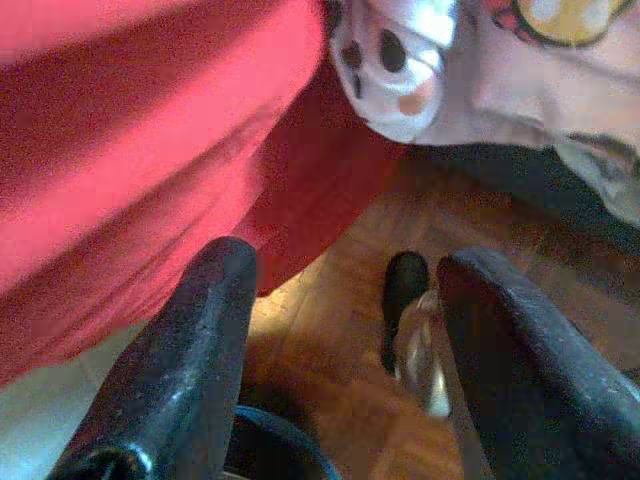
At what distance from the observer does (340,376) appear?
658 mm

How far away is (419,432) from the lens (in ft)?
2.10

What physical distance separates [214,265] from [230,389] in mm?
25

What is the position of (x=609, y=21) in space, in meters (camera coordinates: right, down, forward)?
(0.149, -0.112, 0.201)

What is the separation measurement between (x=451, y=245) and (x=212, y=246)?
1.935 feet

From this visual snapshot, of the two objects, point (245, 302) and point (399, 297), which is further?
point (399, 297)

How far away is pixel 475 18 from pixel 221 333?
22.7cm

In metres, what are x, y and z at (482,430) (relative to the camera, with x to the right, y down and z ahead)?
(0.031, 0.036, 0.076)

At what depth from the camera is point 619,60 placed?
21.3cm

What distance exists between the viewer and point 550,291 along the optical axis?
61.8 cm

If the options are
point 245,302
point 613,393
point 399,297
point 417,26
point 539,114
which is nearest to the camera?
point 613,393

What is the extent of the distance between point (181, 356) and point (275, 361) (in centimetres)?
64.0

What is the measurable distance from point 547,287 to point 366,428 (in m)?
0.37

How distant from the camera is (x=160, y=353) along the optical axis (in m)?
0.06

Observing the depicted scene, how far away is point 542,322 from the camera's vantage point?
6.5 cm

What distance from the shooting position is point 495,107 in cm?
25.6

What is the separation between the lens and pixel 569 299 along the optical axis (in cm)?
61.7

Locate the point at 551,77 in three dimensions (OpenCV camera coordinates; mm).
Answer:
(136, -95, 229)

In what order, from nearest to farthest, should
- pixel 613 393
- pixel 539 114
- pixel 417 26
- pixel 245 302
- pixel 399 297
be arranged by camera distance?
pixel 613 393 → pixel 245 302 → pixel 417 26 → pixel 539 114 → pixel 399 297

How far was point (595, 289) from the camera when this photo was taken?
2.009 feet

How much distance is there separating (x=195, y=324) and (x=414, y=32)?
204 millimetres

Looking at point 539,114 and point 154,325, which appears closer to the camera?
point 154,325

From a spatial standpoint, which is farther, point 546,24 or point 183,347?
point 546,24
